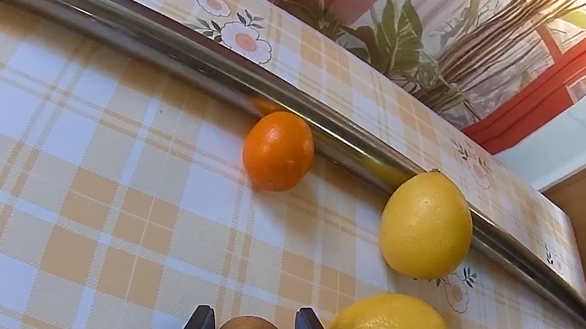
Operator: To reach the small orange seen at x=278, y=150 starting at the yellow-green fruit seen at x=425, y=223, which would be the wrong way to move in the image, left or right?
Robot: right
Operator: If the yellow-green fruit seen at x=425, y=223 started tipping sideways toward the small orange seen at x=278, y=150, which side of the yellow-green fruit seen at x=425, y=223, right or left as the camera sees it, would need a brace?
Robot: left
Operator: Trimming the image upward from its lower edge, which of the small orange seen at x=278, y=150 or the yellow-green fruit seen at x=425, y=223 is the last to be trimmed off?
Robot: the small orange
